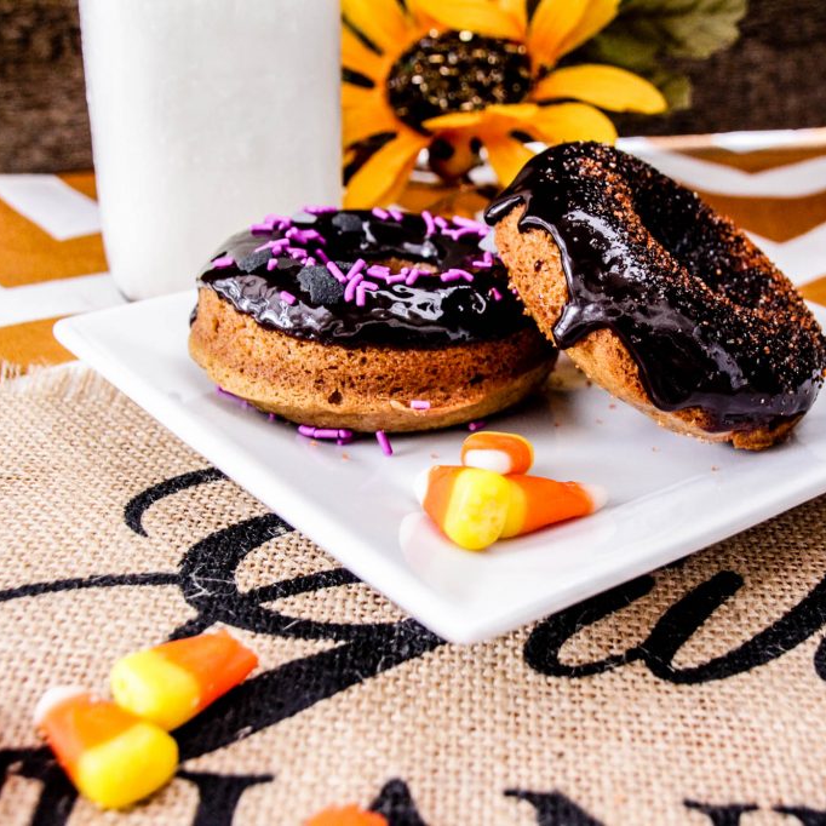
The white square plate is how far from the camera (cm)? 40.9 cm.
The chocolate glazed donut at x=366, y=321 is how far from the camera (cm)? 38.9 cm.
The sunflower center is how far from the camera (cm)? 50.6 cm.
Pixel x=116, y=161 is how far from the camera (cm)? 47.4 cm.
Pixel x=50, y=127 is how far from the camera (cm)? 63.4 cm.
